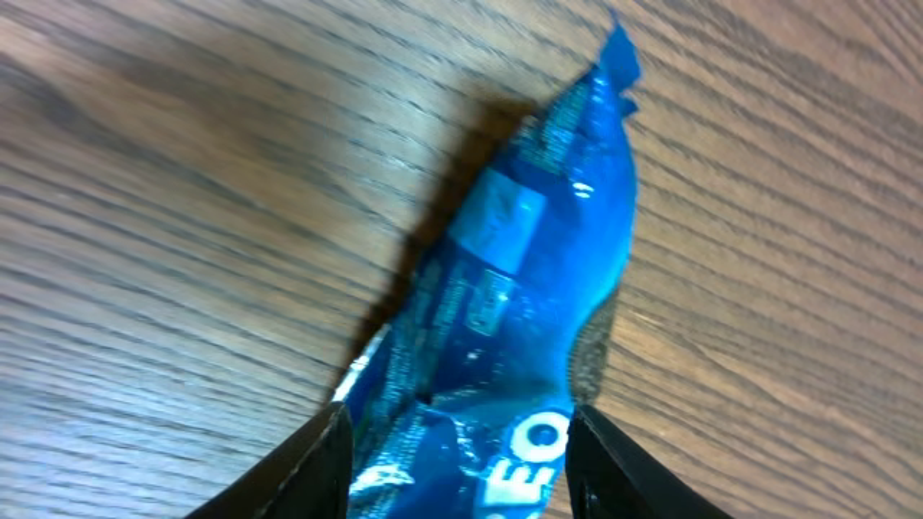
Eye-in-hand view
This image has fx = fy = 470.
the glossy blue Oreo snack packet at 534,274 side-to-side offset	0.02 m to the right
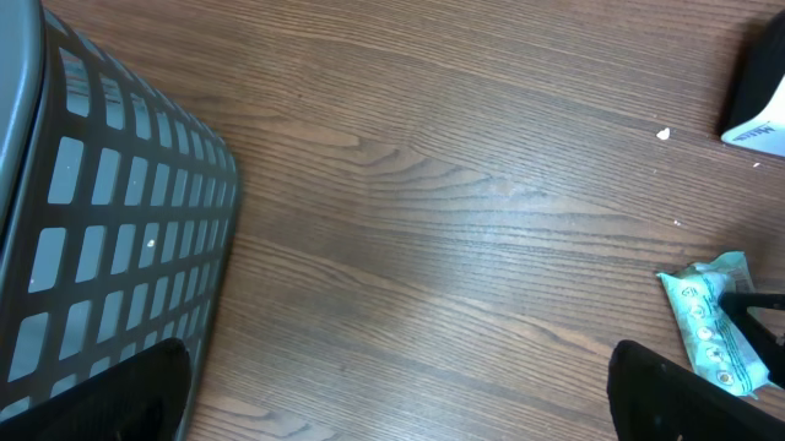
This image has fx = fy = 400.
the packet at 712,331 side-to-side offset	0.28 m to the right
